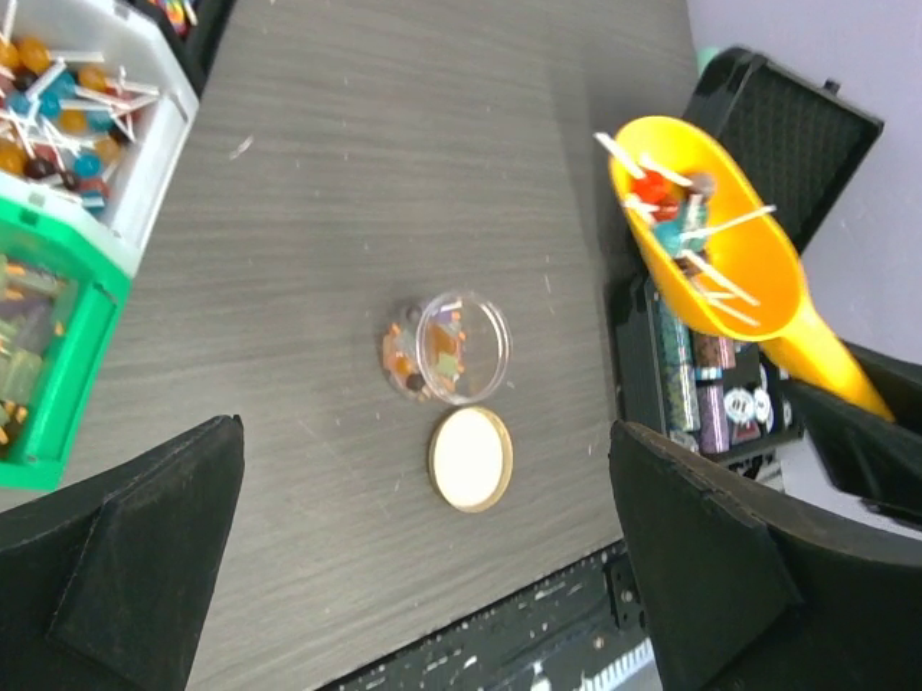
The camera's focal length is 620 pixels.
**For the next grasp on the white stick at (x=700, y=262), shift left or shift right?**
right

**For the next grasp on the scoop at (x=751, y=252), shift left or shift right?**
right

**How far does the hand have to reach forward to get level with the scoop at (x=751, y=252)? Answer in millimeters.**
141 millimeters

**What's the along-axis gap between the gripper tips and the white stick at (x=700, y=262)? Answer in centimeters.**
13.6 centimeters

